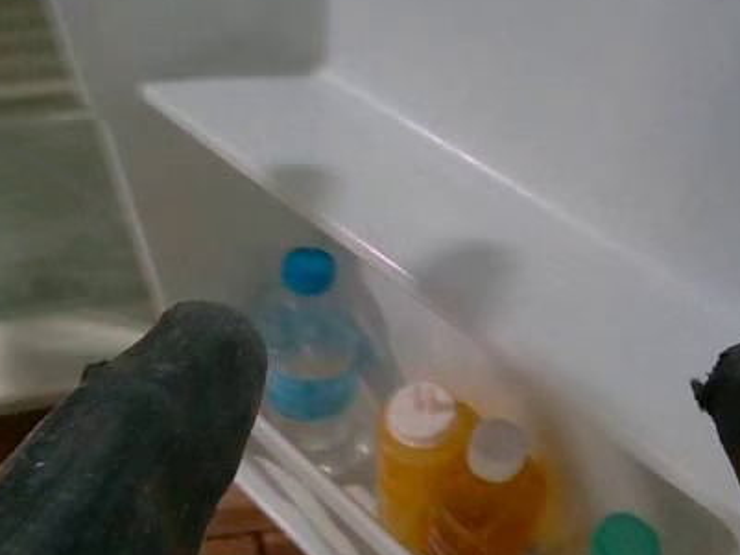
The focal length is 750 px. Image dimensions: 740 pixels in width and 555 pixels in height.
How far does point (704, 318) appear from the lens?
24.7 centimetres

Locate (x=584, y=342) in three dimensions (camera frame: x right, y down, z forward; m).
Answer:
(0.075, 0.023, 0.255)

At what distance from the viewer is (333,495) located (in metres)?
0.465

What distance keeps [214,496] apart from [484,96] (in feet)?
0.736

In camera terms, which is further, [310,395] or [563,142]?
[310,395]

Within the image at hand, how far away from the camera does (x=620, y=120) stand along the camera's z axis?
0.776 ft

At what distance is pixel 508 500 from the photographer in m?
0.379

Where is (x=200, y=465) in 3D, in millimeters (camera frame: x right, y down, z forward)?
(-19, 21, 82)

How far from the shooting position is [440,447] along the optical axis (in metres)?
0.407

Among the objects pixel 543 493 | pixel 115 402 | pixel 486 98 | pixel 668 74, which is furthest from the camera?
pixel 543 493

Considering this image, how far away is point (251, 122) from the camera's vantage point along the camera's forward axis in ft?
1.099

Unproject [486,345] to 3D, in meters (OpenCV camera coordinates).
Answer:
(0.042, 0.025, 0.262)

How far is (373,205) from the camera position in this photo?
305 millimetres

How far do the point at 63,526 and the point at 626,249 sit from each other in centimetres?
23.5

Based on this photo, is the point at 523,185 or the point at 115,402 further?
the point at 523,185

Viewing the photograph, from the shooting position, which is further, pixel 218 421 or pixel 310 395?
pixel 310 395

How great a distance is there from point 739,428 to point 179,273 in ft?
1.211

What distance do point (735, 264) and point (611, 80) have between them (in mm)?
71

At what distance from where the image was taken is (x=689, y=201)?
23.0 centimetres

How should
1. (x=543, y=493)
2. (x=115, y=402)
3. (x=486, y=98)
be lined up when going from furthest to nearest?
1. (x=543, y=493)
2. (x=486, y=98)
3. (x=115, y=402)

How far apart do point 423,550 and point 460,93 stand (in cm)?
27.9

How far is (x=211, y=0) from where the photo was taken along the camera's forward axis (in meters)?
0.332

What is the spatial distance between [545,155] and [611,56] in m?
0.051
